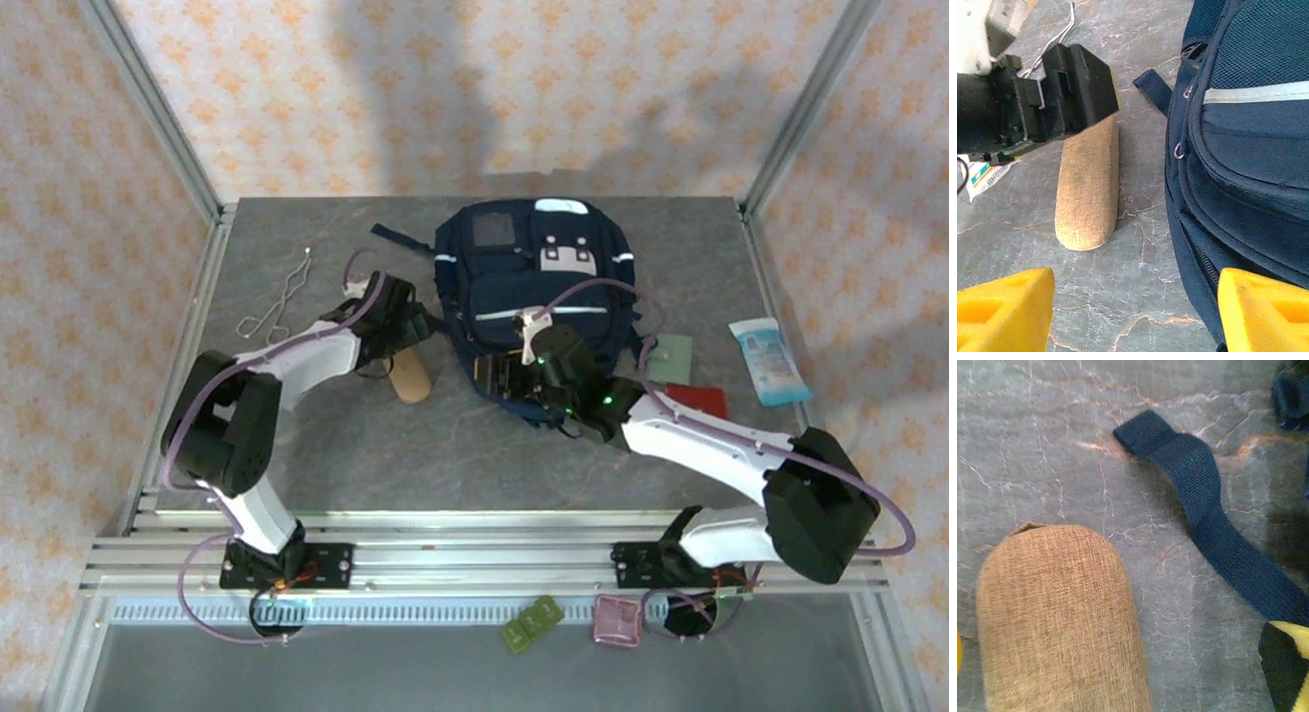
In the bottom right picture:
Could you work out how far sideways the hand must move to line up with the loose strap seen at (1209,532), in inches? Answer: 2.1 in to the right
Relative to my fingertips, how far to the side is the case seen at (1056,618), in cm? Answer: 1.8 cm to the left
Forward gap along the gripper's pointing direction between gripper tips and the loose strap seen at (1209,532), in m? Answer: 0.075 m
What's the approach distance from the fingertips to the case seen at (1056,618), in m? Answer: 0.013 m
